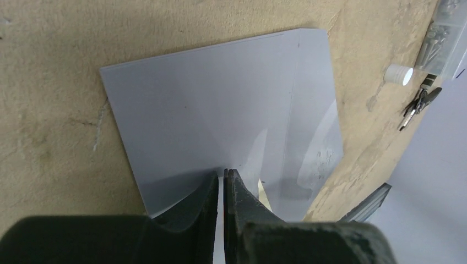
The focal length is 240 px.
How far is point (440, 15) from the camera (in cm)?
27.4
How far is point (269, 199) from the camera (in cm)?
21.0
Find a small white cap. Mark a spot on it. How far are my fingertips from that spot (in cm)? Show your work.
Where the fingertips would meet: pixel (224, 172), depth ≈ 14.8 cm
Small white cap: pixel (397, 75), depth ≈ 25.7 cm
Ahead = object depth − fingertip depth = 25.7 − 14.8 = 10.9 cm
Right of the fingertips ≈ 18.4 cm
Down from the fingertips ≈ -8.8 cm
Distance = √(ahead² + right² + down²) = √(10.9² + 18.4² + (-8.8)²) = 23.1 cm
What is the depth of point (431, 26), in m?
0.286
